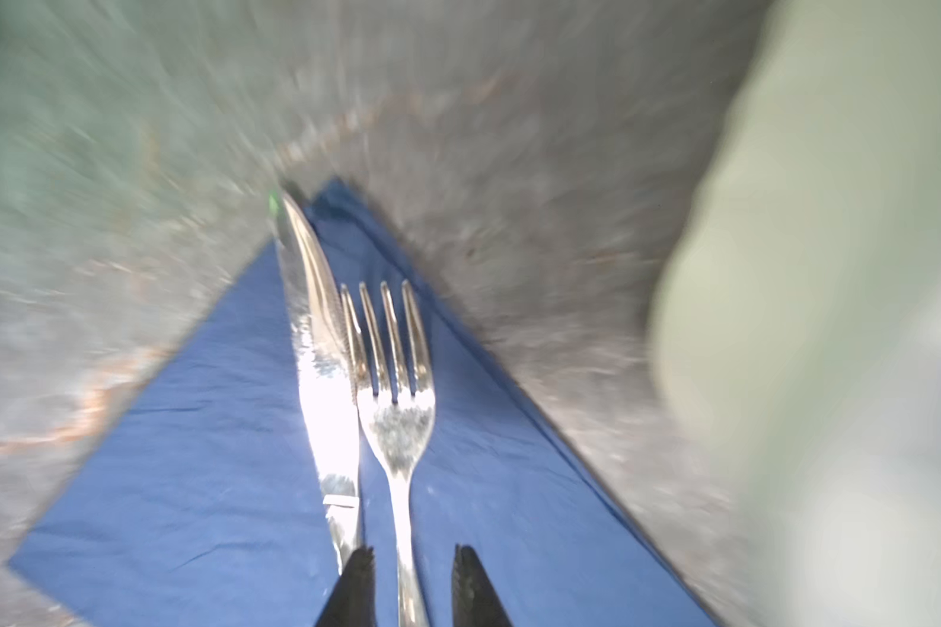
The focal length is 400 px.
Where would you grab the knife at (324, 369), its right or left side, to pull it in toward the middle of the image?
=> right
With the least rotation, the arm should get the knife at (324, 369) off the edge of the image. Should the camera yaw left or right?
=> right
